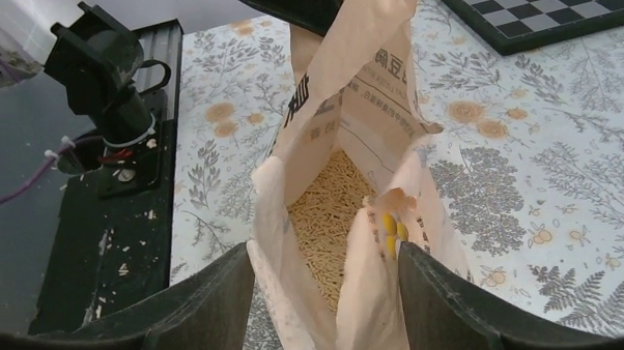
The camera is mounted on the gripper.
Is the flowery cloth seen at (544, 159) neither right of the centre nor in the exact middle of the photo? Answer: No
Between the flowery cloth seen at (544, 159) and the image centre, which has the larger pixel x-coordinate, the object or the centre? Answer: The object
